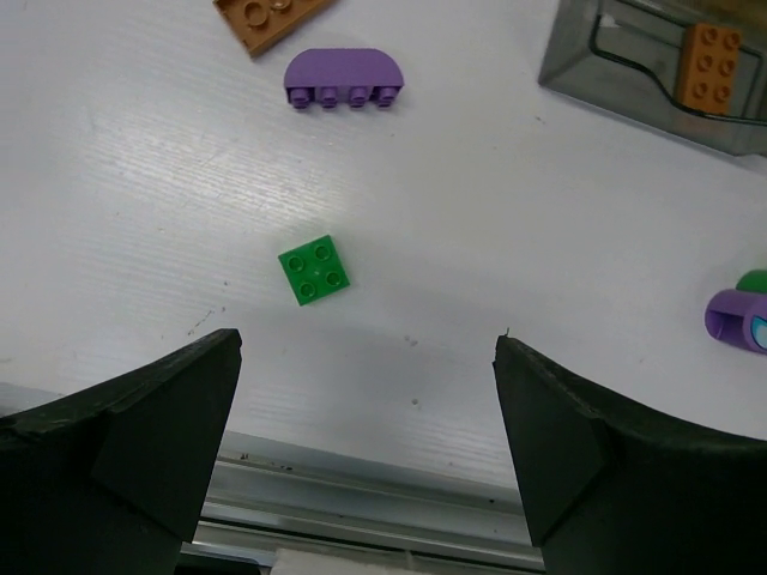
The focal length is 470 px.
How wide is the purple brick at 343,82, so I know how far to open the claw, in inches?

1.2 in

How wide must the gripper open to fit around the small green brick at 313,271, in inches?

1.2 in

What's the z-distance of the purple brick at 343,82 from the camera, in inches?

9.6 in

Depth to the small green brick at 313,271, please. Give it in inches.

10.4 in

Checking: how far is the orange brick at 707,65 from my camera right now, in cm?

29.1 cm

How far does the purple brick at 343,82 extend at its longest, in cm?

6.1 cm

